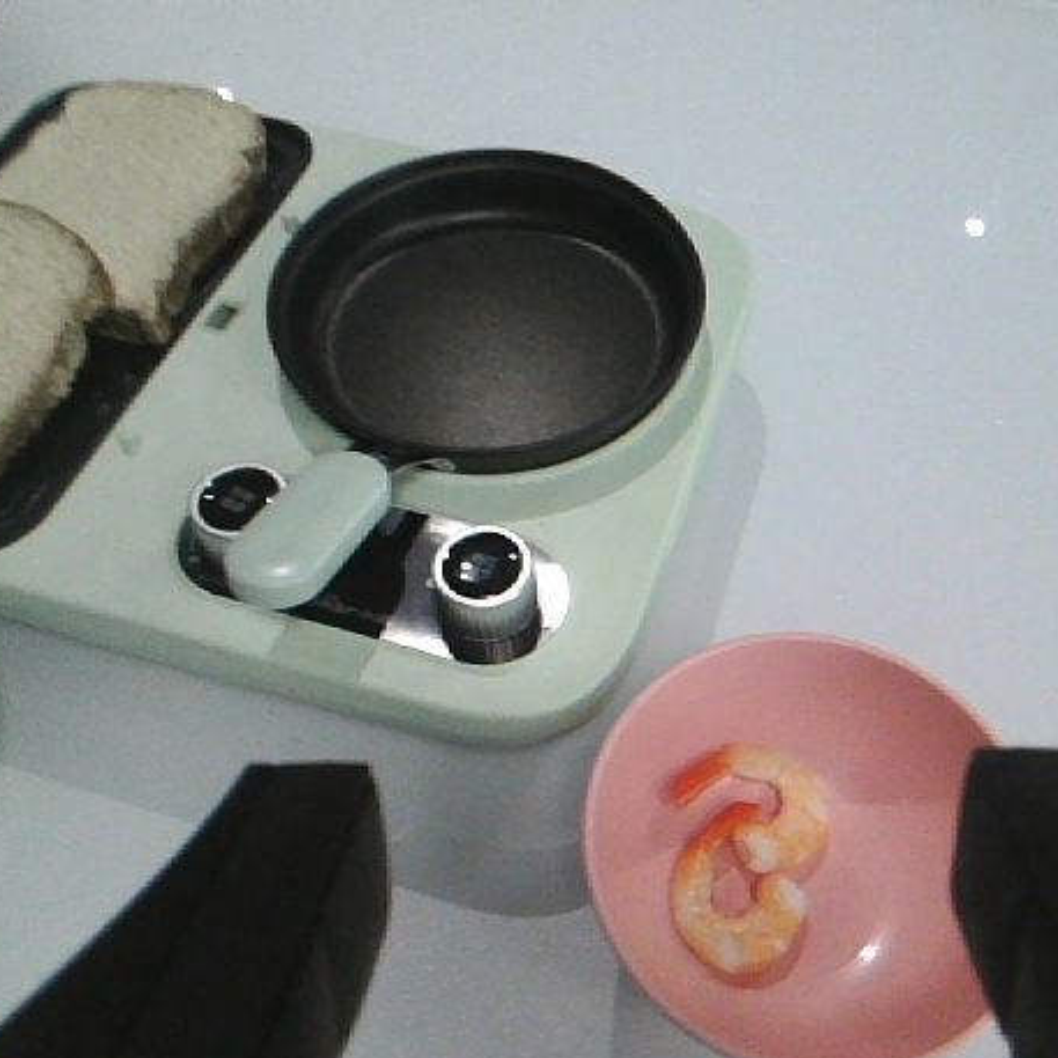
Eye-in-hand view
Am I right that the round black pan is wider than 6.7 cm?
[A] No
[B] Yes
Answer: B
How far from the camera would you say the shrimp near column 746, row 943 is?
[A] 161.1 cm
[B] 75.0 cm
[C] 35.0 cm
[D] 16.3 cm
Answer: C
